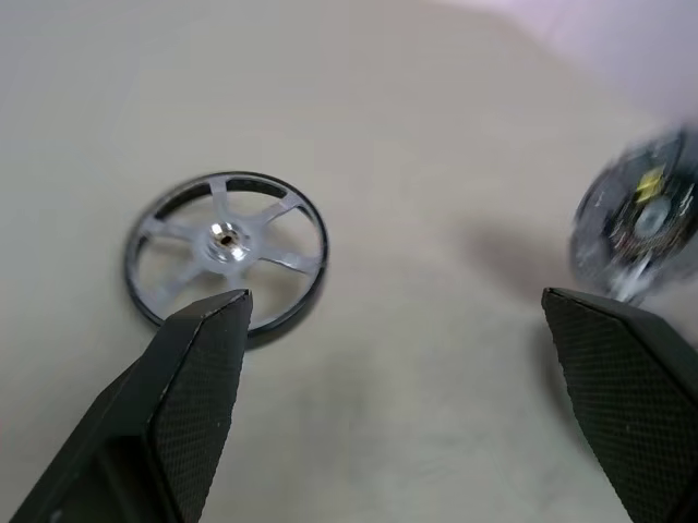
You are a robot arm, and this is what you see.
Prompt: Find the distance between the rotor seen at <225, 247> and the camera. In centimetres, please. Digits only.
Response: 17.7

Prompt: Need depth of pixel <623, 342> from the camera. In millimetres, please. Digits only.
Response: 73

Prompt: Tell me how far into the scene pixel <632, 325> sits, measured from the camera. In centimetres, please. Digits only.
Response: 7.3

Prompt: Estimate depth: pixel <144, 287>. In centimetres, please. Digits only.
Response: 17.7

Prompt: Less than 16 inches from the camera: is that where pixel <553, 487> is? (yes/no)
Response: Yes.

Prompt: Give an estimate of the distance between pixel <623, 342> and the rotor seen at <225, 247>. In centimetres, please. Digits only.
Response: 14.5

